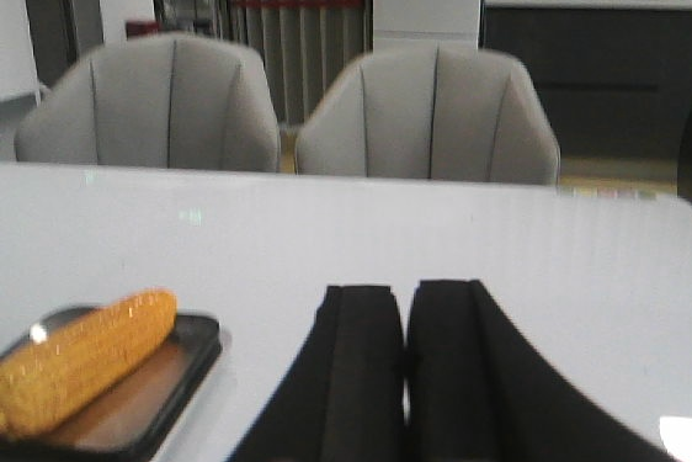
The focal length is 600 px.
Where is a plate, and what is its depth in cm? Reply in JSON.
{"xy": [116, 435], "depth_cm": 34.9}
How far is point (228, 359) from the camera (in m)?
0.48
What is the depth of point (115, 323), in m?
0.39
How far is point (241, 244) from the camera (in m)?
0.68
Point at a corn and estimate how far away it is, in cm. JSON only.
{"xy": [51, 377], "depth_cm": 34.3}
